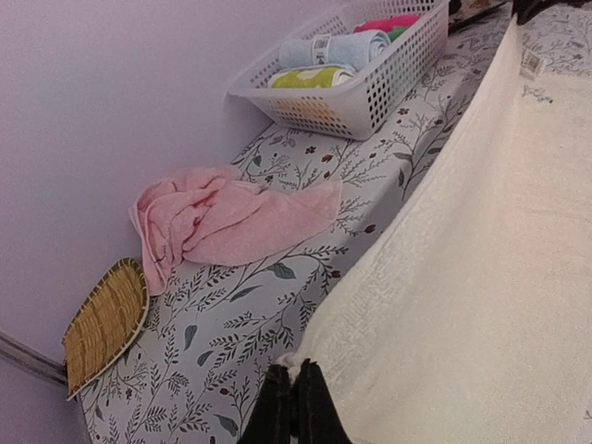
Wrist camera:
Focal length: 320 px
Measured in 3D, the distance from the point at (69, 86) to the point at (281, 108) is 303mm.
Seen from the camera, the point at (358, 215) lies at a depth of 324mm.
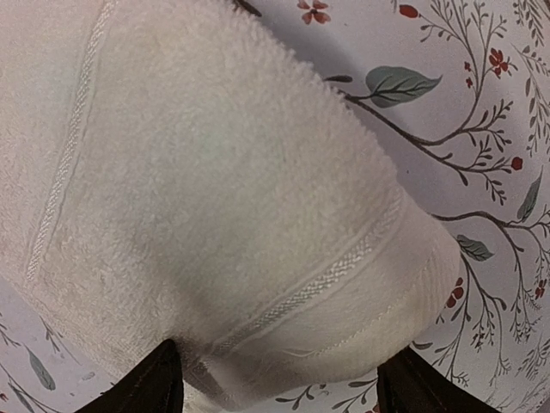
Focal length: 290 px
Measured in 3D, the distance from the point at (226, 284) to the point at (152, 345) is 38mm.
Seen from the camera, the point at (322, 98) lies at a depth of 84mm.
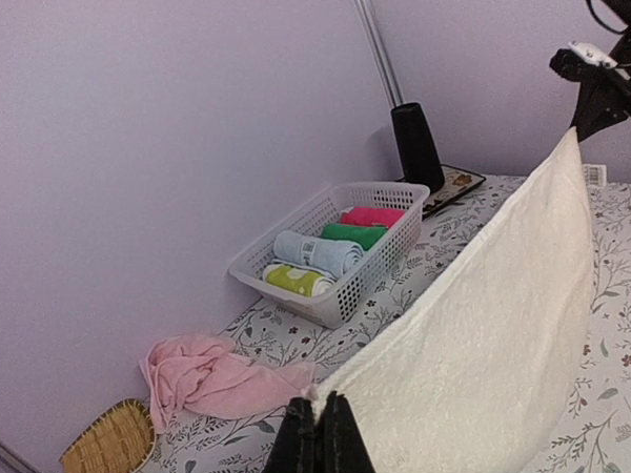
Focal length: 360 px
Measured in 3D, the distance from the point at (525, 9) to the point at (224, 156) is 705mm.
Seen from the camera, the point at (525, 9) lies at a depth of 569mm.
